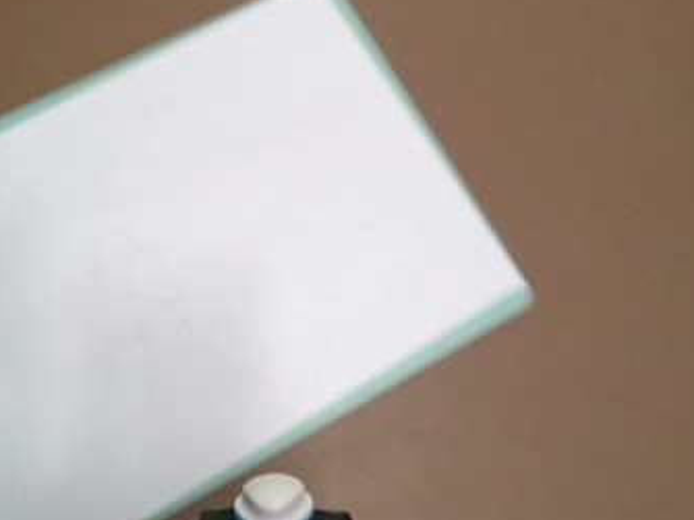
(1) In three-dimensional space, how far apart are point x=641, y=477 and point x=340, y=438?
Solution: Estimated: 15.4cm.
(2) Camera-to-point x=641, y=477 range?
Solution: About 40.7cm.
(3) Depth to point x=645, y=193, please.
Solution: Its depth is about 45.0cm.
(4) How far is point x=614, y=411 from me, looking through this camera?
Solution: Estimated at 41.4cm.
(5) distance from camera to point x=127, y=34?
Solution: 44.1cm or so.
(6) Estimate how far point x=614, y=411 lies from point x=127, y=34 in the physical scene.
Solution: My estimate is 33.0cm.
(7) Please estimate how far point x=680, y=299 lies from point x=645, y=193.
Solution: Just about 6.2cm.
